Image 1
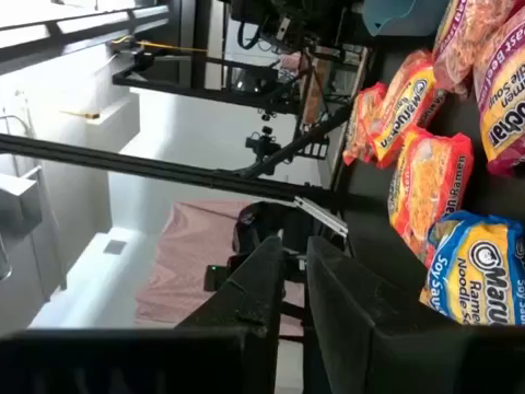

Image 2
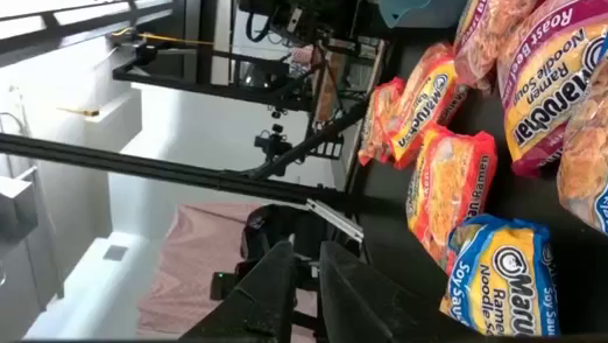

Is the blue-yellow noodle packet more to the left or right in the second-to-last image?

right

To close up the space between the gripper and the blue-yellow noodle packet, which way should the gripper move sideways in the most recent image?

right

